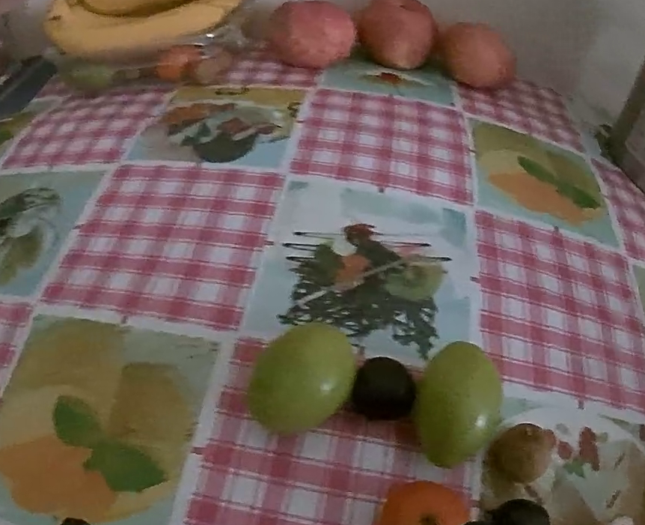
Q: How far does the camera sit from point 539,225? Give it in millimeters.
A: 296
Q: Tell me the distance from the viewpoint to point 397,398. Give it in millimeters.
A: 189
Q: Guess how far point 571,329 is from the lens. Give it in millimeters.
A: 244
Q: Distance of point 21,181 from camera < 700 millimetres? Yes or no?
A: yes
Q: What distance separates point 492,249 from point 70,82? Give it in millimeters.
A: 399
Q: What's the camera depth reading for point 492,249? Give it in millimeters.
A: 276
